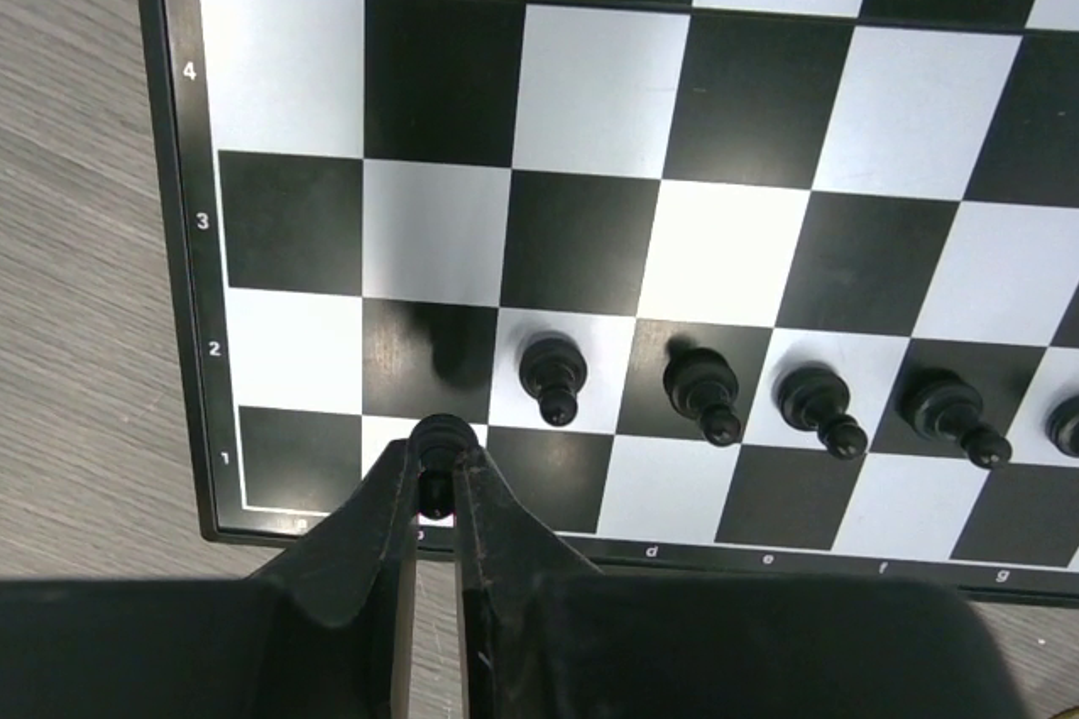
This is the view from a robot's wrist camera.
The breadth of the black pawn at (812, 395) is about 1.3 centimetres.
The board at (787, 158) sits 15.0 centimetres from the camera.
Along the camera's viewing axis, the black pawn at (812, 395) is 16.7 centimetres out.
